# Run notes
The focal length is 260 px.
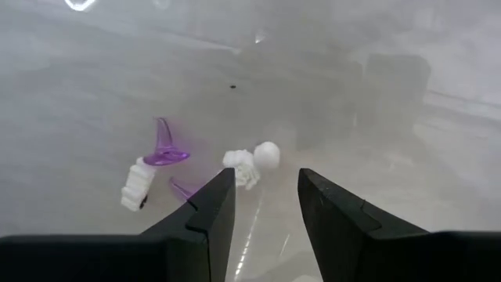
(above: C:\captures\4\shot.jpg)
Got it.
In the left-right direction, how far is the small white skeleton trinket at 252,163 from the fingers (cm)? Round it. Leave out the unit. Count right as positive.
-1
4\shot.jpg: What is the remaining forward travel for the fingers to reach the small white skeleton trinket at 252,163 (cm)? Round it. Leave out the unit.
2
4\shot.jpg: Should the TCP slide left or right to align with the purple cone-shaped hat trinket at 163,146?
left
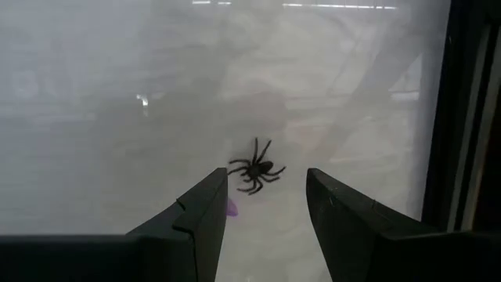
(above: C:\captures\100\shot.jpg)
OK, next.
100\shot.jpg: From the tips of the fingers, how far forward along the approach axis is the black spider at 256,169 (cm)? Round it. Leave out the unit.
4
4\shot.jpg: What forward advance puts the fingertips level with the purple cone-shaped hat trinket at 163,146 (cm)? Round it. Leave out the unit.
3
